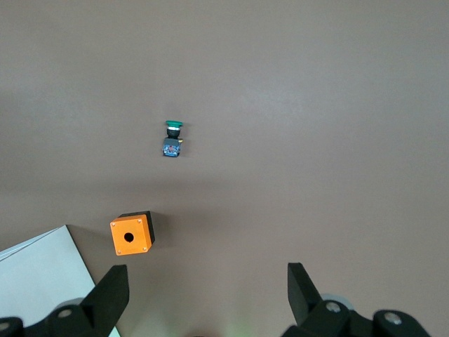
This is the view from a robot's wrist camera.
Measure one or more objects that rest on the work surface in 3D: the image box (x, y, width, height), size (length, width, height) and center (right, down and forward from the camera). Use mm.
- orange box: [110, 211, 45, 45], [85, 79, 64], [-205, 142, 624] mm

